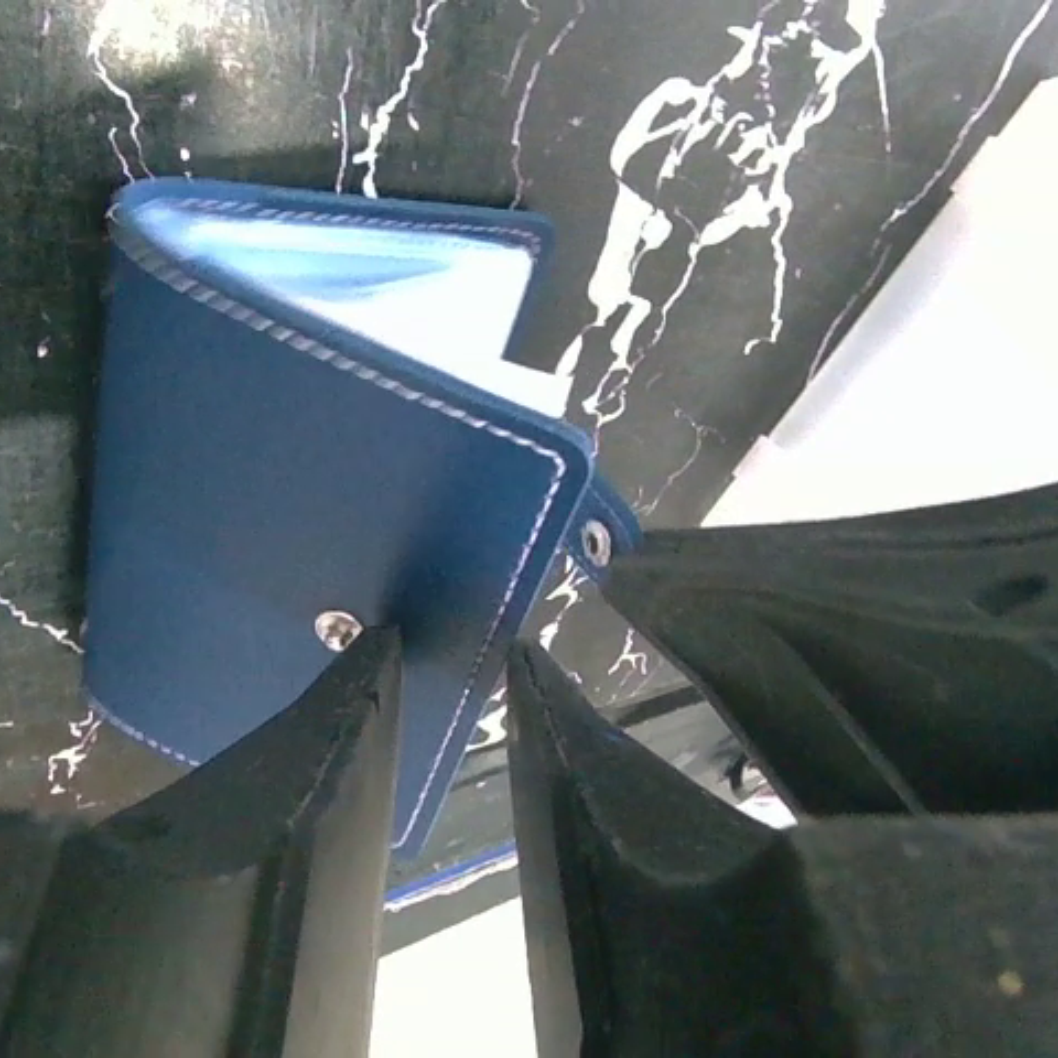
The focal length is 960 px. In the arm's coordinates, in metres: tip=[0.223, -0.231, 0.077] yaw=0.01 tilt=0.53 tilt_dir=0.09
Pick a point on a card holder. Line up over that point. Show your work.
Card holder: pixel (347, 486)
Spot straight below the gripper: (448, 651)
Offset right in the picture ≈ -0.007 m
Offset up in the picture ≈ 0.023 m
Picture right, in the arm's axes = (cos(yaw), sin(yaw)) = (cos(0.01), sin(0.01)) = (1.000, 0.010)
Picture up, in the arm's axes = (-sin(yaw), cos(yaw)) = (-0.010, 1.000)
Move = offset right * picture right + offset up * picture up = -0.007 * (1.000, 0.010) + 0.023 * (-0.010, 1.000) = (-0.007, 0.023) m
Target = tip + move = (0.223, -0.231) + (-0.007, 0.023) = (0.216, -0.208) m
Distance to move = sqrt((-0.007)^2 + 0.023^2) = 0.024 m
Lined up to begin with (within 0.02 m)? 0.024 >= 0.02, so no
